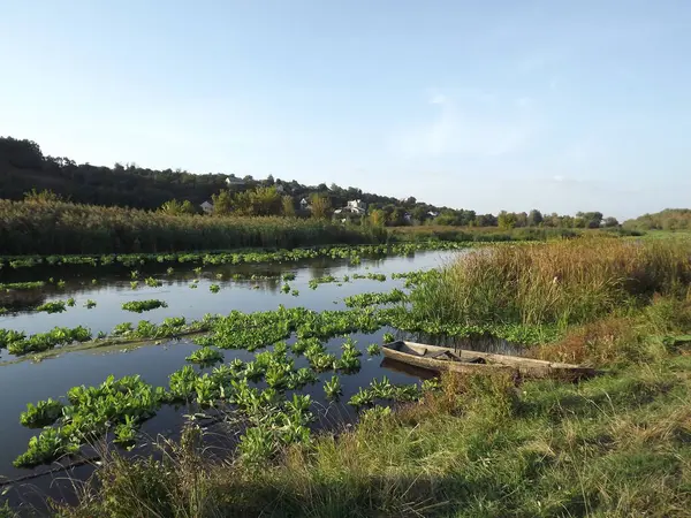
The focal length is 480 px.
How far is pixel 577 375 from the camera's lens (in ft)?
24.5

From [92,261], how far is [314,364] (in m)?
19.8

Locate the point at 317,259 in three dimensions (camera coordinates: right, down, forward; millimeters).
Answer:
(-1859, 38, 31469)

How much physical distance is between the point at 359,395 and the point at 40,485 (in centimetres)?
437

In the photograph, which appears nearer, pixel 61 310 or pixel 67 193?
pixel 61 310

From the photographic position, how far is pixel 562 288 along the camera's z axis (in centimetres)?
1282

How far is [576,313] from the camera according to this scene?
1224 centimetres

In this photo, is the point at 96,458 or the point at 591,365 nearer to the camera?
the point at 96,458

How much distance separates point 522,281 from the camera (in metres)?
13.2

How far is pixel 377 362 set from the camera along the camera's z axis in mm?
10000

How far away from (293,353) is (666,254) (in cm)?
1227

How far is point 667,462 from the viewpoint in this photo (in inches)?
160

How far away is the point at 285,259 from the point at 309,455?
2566 cm

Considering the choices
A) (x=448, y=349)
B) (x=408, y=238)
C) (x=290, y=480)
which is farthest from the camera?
(x=408, y=238)

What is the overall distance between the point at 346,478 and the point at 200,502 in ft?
3.74

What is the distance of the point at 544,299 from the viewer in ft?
41.0

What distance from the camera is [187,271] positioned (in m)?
23.8

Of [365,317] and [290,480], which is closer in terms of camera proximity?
[290,480]

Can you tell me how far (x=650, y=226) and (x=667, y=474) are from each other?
237 feet

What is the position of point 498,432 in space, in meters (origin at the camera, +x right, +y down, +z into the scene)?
(1.61, 1.83, 5.05)

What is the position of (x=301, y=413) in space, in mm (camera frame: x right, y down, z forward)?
(-637, 2224, 6859)

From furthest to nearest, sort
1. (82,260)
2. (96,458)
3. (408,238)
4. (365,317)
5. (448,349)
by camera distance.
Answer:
(408,238), (82,260), (365,317), (448,349), (96,458)

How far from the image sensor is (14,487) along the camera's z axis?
529 centimetres
